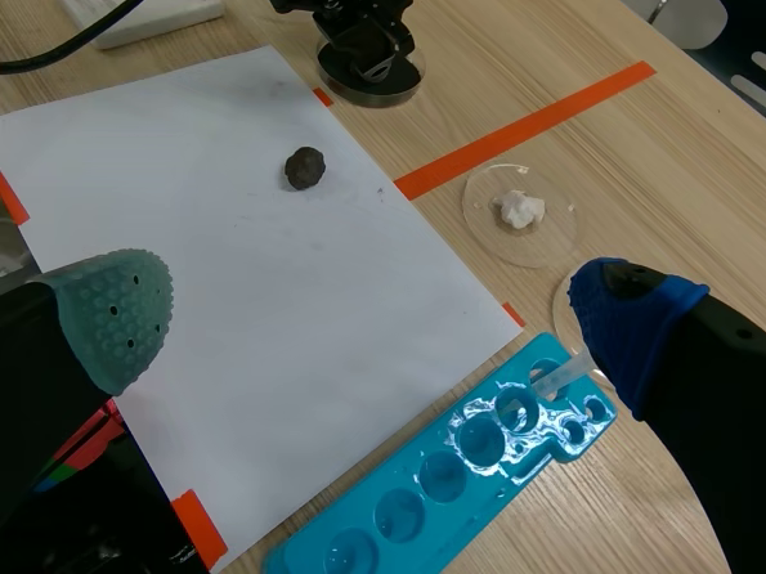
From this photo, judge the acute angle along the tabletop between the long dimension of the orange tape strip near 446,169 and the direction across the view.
37°
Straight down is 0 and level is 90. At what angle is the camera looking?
28°
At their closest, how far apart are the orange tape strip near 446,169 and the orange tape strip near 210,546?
0.22 m
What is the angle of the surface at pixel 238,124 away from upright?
90°
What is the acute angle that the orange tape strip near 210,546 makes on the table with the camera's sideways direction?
54°
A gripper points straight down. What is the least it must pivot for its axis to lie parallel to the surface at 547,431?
86°
